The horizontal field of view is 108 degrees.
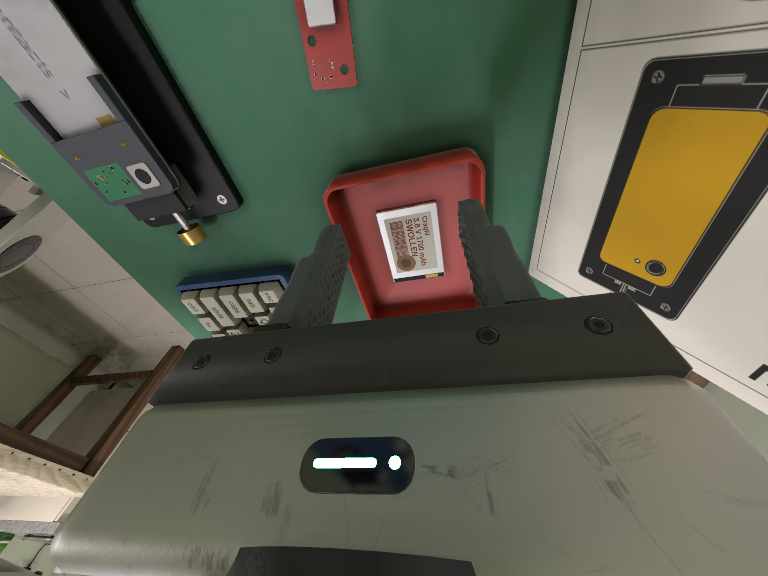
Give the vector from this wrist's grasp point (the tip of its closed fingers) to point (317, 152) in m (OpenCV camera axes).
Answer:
(-0.052, -0.057, 0.034)

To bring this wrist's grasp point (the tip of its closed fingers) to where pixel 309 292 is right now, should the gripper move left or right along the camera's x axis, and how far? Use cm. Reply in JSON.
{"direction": "left", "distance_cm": 3.7}

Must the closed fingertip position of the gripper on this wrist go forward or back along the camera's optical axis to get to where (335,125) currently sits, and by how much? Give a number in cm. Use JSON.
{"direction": "forward", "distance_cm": 2.3}

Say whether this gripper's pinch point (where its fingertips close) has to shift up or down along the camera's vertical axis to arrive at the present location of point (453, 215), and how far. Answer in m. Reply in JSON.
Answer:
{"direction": "up", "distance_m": 0.021}

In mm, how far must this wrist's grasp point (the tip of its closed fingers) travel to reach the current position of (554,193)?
108

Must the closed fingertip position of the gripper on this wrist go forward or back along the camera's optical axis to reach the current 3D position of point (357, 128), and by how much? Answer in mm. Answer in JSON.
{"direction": "forward", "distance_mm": 23}

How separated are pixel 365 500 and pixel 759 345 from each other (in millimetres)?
185

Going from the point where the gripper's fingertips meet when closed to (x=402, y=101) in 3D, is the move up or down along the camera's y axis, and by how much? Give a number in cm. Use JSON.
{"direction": "up", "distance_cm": 7.7}

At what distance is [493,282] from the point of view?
8.9cm

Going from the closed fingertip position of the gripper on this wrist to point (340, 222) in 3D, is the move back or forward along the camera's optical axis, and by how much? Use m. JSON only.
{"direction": "forward", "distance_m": 0.050}

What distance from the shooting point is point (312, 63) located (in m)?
0.152

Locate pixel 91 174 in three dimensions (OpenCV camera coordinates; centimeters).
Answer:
(-17.5, -6.8, 16.7)

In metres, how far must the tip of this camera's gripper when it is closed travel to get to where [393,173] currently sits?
0.040

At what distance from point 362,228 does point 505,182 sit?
0.343ft

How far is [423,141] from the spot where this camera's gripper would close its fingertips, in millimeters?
68

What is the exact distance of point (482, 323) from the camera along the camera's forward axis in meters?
0.061

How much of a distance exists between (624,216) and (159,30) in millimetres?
266

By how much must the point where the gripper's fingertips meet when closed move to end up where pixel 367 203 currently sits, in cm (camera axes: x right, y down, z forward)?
(-2.0, -2.9, 5.1)

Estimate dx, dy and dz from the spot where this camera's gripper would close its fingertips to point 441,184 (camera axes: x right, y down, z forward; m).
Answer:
(0.030, -0.038, 0.038)

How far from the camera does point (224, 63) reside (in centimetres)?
15.6
